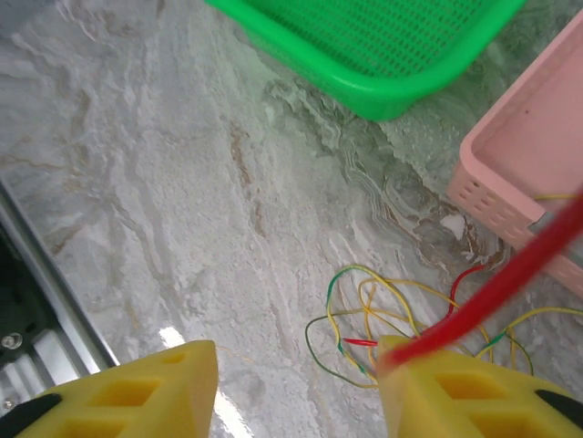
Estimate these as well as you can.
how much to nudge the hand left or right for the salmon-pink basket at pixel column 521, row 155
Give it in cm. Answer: right by 19.7
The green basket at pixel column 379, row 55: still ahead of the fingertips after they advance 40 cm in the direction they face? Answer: No.
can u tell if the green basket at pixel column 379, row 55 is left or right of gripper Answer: right
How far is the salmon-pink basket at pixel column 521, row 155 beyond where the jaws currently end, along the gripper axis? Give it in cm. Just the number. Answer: 22.8
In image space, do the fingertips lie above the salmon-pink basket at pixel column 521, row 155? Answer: No.
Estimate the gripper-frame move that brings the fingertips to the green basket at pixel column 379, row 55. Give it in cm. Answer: right by 8.5, up by 6.9, forward by 31.4
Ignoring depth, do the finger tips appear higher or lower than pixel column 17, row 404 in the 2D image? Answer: Higher.
